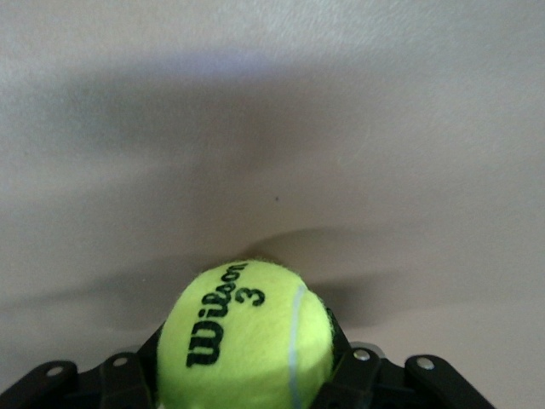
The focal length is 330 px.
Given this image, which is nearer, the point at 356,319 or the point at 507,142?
the point at 507,142

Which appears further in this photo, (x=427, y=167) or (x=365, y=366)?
(x=427, y=167)

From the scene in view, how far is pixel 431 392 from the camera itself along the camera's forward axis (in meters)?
0.10

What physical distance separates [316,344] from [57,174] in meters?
0.12

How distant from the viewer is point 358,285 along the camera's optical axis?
0.523 ft

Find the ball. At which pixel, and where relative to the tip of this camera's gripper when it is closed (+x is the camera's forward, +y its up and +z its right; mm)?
(248, 336), offset (-56, 17, 2)

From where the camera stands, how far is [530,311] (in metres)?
0.17

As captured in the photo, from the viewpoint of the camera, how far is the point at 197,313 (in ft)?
0.39

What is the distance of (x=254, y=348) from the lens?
4.12 inches

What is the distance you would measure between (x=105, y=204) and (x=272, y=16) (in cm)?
10.1

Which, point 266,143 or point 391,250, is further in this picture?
point 391,250

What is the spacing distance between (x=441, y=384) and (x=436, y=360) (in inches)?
0.49

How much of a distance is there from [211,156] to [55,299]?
109mm

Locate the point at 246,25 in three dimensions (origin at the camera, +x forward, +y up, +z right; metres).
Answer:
(0.114, 0.063, -0.010)

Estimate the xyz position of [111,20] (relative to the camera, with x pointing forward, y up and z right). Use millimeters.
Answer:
(113, 64, -56)

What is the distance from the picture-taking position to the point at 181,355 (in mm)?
108

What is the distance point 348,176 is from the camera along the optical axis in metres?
0.14

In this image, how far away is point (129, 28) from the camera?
114mm
